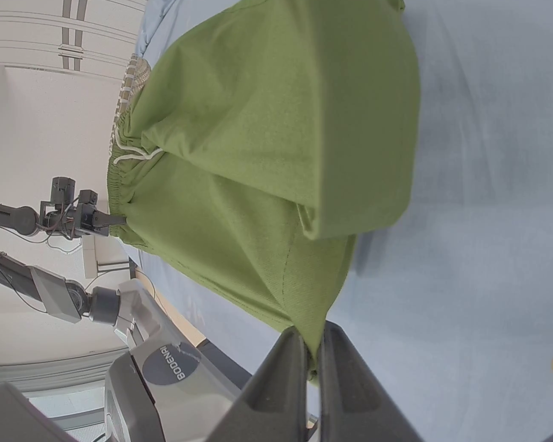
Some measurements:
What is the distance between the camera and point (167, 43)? Roughly 18.1 in.
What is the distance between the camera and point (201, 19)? Roughly 11.6 in.
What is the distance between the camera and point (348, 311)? Roughly 4.5 in.
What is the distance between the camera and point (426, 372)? Roughly 3.2 in.
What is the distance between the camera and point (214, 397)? Roughly 7.6 in.
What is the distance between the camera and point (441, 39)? Roughly 2.7 in.
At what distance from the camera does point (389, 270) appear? About 3.9 in from the camera.
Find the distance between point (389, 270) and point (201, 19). It's about 18.3 in.
